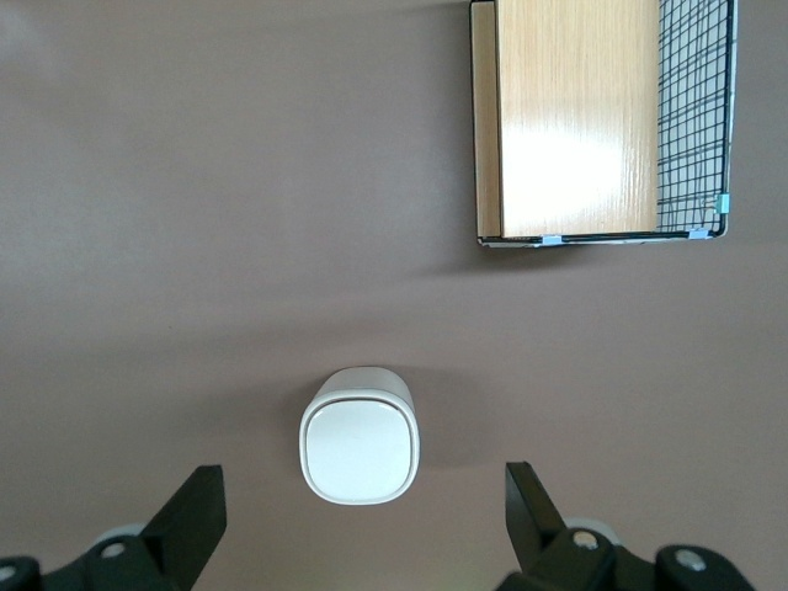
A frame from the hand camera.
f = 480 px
How far must the jaws travel forward to reach the level of the trash can near (360, 434)? [inches]
13.9 inches
How much do the fingers need to go left or right to get in line with the trash can near (360, 434)? [inches]
Left: 1.4 inches
